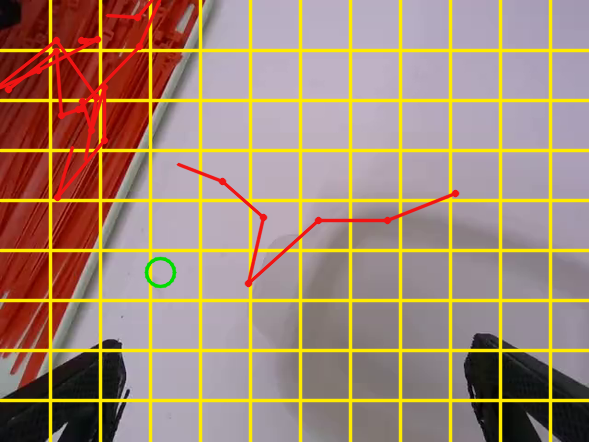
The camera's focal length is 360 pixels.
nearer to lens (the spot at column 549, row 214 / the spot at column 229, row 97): spot at column 549, row 214
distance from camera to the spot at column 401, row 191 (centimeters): 24.4
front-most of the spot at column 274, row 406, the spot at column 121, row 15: spot at column 274, row 406
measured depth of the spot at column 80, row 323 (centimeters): 26.0
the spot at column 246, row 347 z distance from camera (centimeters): 24.0
